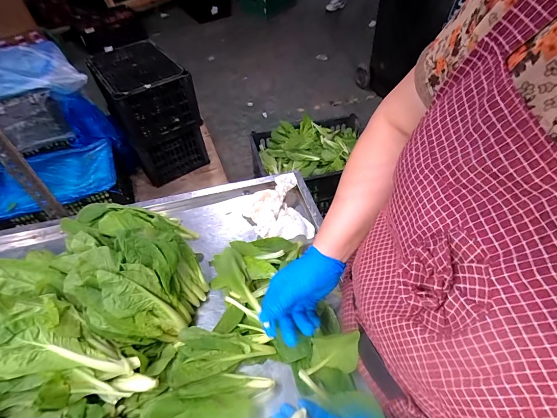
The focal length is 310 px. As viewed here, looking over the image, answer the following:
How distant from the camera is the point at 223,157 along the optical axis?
5.692 ft

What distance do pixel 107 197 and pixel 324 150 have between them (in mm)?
844

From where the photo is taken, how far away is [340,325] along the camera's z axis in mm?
512

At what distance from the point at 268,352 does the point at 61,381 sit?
27.2 cm

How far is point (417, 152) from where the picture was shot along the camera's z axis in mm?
266

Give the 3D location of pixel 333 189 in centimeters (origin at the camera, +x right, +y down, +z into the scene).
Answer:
(18.7, -6.8, 106.6)

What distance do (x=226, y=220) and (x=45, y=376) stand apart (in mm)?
372

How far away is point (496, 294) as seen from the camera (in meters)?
0.20

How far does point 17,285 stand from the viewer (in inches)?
17.32

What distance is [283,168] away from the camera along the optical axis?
1.12 meters

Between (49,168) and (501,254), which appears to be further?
(49,168)

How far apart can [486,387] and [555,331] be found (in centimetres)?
5.7

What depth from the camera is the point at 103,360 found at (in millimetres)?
419

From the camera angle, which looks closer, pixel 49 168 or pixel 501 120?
pixel 501 120

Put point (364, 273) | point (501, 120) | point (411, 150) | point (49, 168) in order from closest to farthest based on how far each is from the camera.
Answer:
point (501, 120), point (411, 150), point (364, 273), point (49, 168)

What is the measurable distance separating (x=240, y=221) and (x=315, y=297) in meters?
0.25

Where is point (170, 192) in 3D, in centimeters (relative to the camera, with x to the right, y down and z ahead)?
(-51.7, -8.1, 148.6)

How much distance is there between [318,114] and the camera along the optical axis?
6.626 ft

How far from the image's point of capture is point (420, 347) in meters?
0.25

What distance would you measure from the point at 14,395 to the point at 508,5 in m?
0.61

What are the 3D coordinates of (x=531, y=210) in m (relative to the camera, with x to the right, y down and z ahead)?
(0.156, 0.001, 0.192)

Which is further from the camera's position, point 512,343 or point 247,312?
point 247,312

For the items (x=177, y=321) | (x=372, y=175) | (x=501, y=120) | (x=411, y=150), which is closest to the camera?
(x=501, y=120)
